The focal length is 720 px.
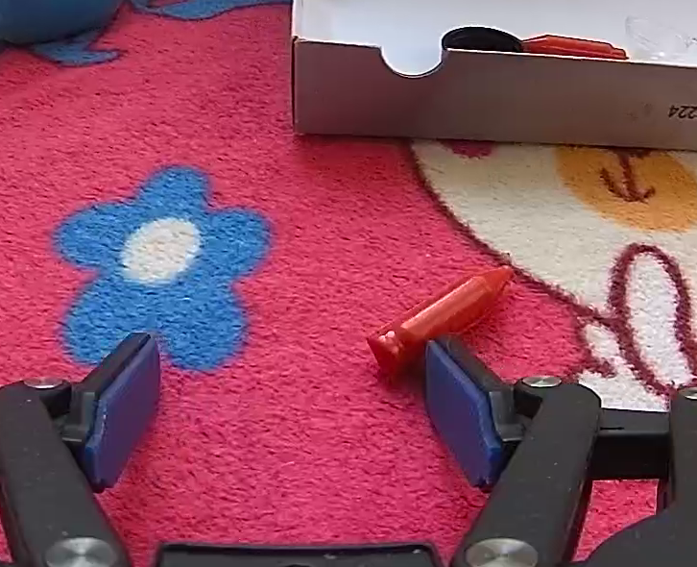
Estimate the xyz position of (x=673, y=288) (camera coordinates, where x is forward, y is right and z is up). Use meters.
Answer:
(0.192, 0.093, -0.004)

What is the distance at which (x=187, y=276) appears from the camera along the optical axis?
19.2 cm

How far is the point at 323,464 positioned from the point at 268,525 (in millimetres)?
19

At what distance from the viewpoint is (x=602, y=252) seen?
20.2 centimetres

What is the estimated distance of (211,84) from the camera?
0.838ft

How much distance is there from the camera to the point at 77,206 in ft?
0.68

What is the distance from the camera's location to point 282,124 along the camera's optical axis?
0.794 feet

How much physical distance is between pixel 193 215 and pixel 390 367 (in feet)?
0.26

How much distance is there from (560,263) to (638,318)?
0.03m

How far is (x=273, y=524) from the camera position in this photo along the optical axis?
14.3 cm

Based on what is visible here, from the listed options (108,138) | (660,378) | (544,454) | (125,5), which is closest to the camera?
(544,454)

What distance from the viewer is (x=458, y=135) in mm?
233

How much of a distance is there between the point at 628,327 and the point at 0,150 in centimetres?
20.8

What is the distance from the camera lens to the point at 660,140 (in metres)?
0.23

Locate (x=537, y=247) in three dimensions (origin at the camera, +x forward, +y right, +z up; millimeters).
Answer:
(204, 55, 10)

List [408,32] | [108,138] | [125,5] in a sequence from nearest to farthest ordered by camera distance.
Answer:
[108,138] < [408,32] < [125,5]

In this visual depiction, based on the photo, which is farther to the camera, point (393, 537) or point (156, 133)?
point (156, 133)

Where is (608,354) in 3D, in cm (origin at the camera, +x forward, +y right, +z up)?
(17.8, 6.7, -2.0)

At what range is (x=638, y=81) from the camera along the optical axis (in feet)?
0.71

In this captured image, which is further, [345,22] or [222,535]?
[345,22]

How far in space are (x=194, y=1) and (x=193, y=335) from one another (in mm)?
197

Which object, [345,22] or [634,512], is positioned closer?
[634,512]
